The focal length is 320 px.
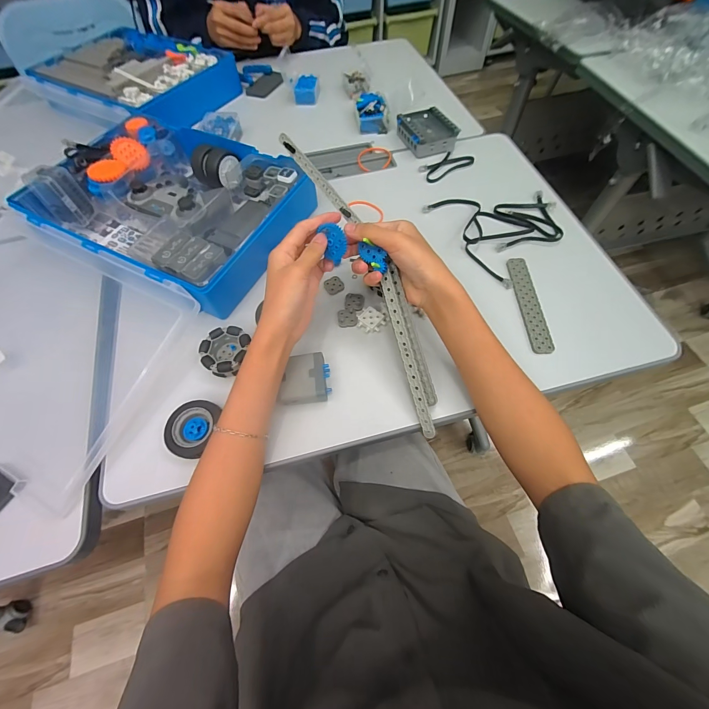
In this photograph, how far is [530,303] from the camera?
42.3 centimetres

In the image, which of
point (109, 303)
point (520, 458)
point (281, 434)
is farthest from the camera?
point (109, 303)

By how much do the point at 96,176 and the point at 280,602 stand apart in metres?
0.635

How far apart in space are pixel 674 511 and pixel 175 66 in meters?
1.583

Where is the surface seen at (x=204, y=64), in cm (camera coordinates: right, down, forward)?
(-30.4, -58.6, 64.1)

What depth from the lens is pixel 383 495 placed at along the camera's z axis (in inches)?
17.72

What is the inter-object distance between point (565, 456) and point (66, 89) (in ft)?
3.391

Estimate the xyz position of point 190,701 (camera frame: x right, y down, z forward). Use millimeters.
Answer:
(-100, 213, 195)

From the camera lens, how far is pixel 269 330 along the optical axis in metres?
0.310

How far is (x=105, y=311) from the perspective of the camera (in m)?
0.434

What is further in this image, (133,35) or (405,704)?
(133,35)

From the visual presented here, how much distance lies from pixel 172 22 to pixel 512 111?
993mm

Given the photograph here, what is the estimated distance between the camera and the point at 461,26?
177.7cm

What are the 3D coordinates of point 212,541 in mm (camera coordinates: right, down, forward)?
(-121, 159, 270)

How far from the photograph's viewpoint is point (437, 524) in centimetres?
41.0

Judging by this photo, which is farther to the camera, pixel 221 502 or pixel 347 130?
pixel 347 130

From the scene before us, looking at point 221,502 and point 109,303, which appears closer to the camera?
point 221,502

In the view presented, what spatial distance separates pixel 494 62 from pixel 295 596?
8.955 feet

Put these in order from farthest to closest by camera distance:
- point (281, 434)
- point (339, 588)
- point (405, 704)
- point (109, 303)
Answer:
point (109, 303), point (339, 588), point (281, 434), point (405, 704)

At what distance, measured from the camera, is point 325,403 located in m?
0.371

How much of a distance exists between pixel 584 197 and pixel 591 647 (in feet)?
4.978

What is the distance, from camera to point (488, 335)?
326 mm

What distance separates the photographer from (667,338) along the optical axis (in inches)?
15.84
